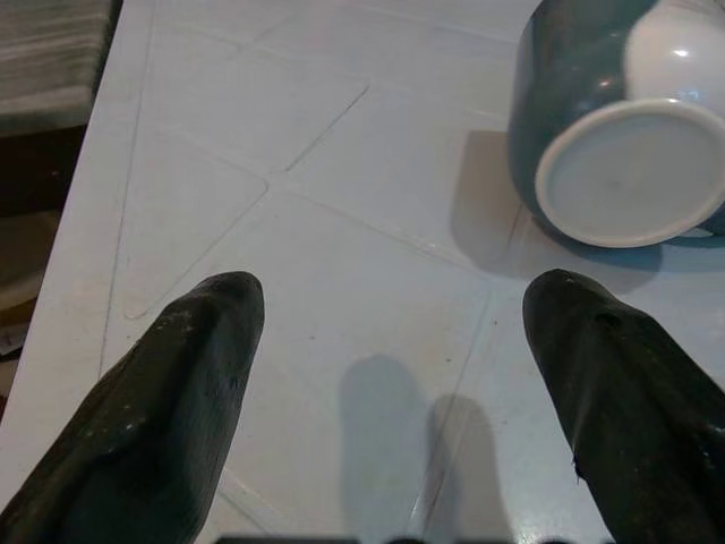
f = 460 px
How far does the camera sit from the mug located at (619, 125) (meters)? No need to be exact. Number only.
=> 0.12
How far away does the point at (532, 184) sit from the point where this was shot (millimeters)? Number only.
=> 146
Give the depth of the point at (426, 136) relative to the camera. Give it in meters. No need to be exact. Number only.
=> 0.23
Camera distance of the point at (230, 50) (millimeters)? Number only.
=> 293
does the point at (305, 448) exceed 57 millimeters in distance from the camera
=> yes
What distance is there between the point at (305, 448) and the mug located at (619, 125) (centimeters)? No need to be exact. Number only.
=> 12
